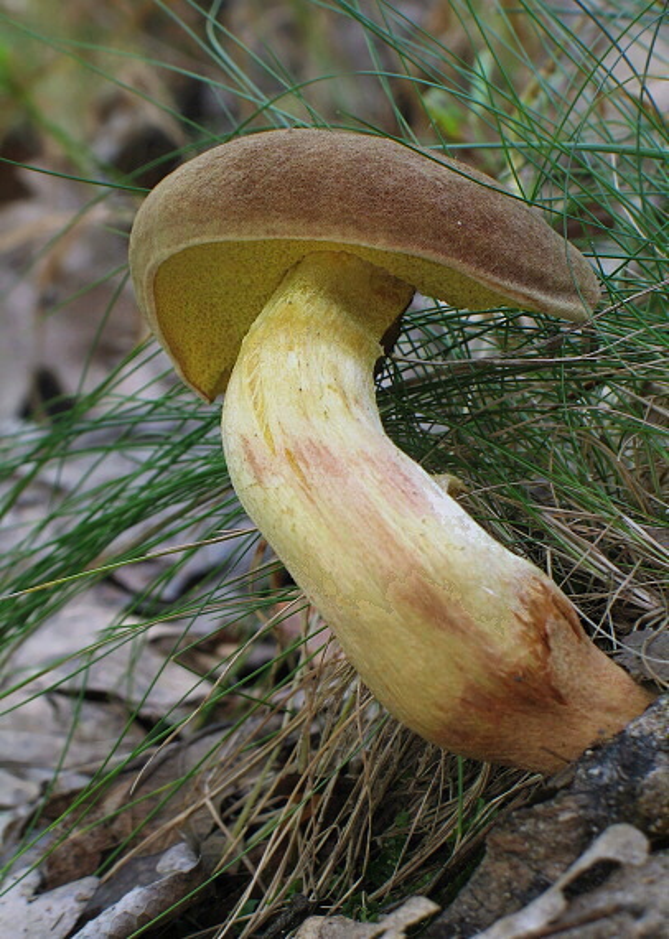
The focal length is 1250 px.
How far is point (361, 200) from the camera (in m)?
0.186
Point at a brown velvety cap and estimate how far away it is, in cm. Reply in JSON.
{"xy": [335, 210], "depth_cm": 18.6}
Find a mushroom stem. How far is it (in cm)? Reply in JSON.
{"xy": [401, 539], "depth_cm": 18.6}
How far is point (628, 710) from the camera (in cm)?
18.4
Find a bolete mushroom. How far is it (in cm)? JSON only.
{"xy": [318, 442], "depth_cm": 19.2}
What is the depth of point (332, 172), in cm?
18.8
